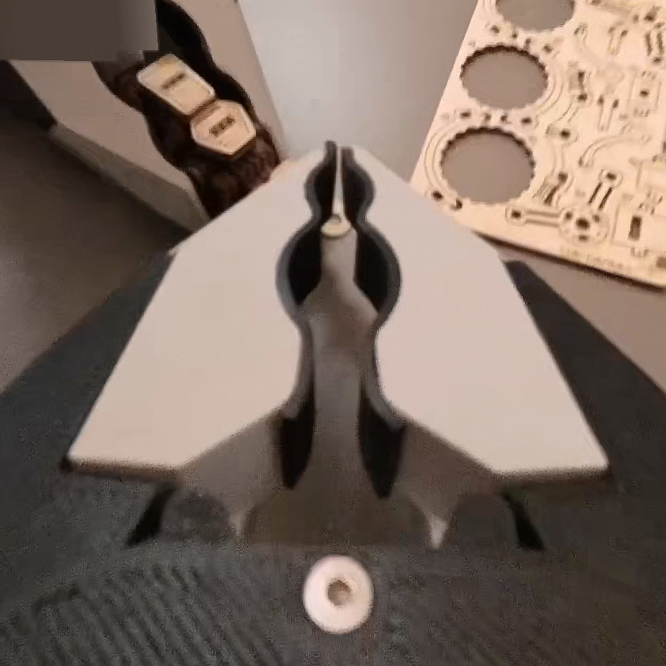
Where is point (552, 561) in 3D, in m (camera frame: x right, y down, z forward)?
(0.020, 0.020, 0.058)

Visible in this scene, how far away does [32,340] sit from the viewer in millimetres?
207

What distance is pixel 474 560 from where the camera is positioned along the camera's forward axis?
0.06m

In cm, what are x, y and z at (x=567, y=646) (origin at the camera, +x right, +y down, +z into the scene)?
(1.9, 2.4, 5.4)

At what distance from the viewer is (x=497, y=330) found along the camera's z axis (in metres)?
0.08

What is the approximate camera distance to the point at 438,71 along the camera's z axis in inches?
8.42

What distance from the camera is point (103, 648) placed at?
5.4 cm

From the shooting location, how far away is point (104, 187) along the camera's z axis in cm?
22.0

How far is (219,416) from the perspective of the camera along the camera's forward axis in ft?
0.24

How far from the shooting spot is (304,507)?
0.18 m

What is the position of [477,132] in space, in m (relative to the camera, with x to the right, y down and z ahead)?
(0.055, -0.077, 0.205)

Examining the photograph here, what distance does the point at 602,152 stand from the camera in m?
0.19
